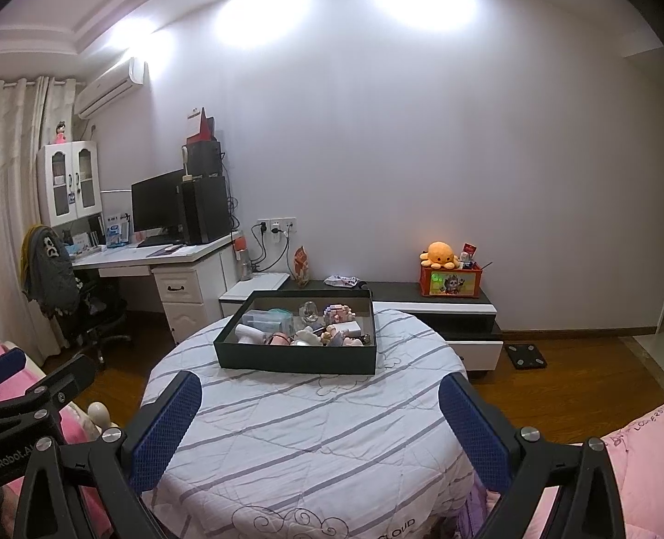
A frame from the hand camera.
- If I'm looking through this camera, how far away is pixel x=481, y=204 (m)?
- About 1.457 m.
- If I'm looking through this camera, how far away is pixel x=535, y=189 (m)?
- About 1.352 m.
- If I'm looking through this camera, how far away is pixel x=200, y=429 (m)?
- About 0.317 m.
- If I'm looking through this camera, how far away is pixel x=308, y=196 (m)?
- About 1.613 m.
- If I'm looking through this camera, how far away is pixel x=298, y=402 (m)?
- About 0.382 m.
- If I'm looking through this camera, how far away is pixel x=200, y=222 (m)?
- About 1.412 m.
